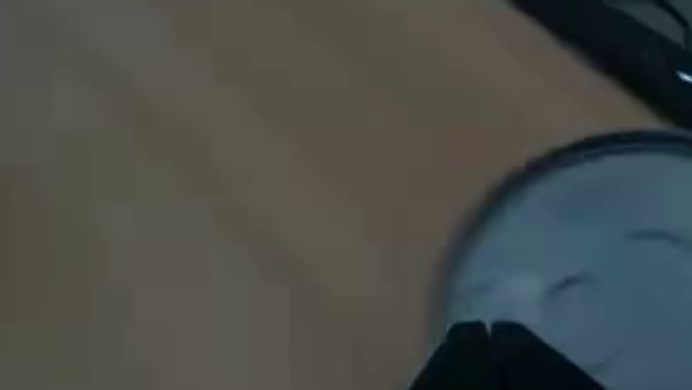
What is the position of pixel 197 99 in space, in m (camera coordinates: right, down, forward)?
(-0.045, -0.029, 0.251)

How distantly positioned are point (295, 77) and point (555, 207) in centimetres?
10.6

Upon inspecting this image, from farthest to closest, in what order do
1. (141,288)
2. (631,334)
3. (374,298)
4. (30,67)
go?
(30,67) > (141,288) > (374,298) > (631,334)

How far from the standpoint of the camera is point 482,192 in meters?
0.21

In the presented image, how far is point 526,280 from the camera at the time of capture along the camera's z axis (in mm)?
160

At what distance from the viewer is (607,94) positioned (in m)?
0.21

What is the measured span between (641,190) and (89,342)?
15.3 cm

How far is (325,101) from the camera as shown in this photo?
9.35 inches

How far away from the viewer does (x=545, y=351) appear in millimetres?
92

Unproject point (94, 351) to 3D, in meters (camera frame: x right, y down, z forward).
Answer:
(-0.069, 0.044, 0.223)

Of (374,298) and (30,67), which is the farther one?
(30,67)

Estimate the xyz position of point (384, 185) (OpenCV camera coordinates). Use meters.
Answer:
(0.011, -0.003, 0.220)

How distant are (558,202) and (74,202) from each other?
150mm

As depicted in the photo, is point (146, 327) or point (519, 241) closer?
point (519, 241)

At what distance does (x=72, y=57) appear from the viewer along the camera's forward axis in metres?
0.27

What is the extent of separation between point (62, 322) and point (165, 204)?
0.144 ft

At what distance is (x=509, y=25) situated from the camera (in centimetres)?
23.1

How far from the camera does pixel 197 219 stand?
23.2 cm

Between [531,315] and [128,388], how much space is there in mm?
115

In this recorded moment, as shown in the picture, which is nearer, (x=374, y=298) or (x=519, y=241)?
(x=519, y=241)

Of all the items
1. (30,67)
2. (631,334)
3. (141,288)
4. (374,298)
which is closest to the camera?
(631,334)

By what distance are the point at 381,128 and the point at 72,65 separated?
0.11 metres

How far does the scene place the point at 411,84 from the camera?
23.2 centimetres
